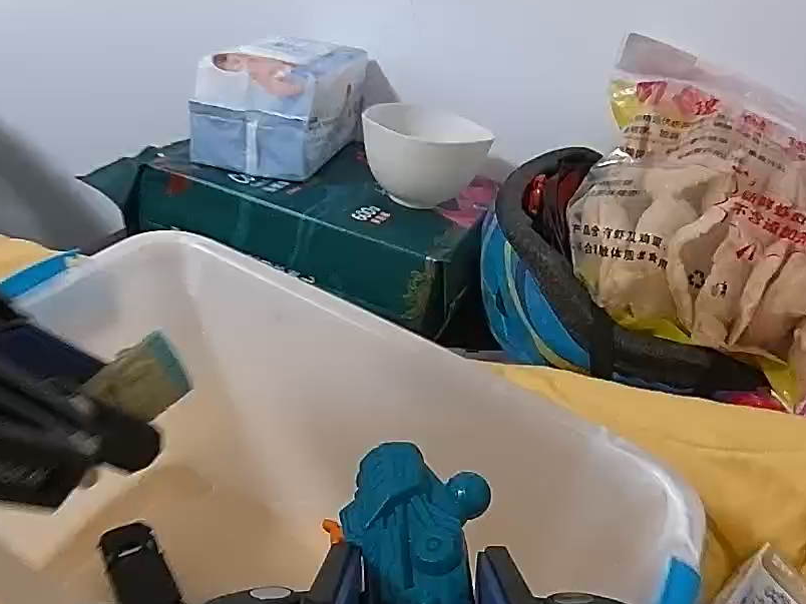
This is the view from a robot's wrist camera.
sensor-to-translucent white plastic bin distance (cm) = 33.3
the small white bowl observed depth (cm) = 52.1
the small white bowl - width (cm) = 8.7
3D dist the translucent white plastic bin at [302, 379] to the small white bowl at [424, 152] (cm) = 25.8
